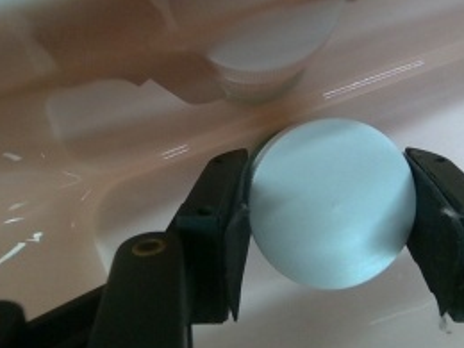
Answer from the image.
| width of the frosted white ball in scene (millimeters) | 39 |
